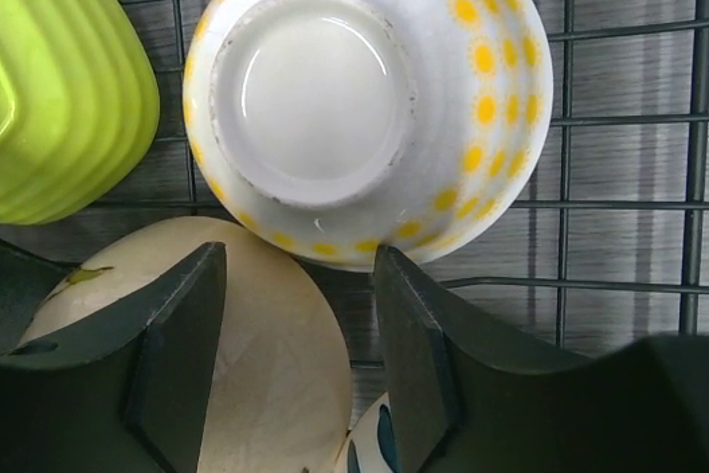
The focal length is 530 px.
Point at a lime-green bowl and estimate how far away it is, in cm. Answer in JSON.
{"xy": [16, 93], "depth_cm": 15.7}
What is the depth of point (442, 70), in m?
0.120
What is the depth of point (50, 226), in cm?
24.6
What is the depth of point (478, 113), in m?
0.123
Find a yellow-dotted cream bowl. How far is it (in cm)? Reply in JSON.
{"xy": [368, 90], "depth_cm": 12.4}
